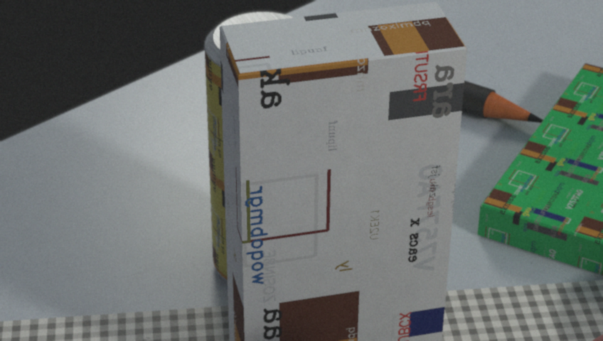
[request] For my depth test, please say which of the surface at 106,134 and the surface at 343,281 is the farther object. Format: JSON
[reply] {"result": "surface at 106,134"}
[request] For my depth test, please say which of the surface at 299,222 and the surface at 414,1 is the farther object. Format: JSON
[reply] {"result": "surface at 414,1"}
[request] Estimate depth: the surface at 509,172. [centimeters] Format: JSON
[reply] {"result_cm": 75}
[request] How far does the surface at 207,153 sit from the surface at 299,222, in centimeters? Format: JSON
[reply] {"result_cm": 22}
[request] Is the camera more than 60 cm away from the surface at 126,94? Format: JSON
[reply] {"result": true}
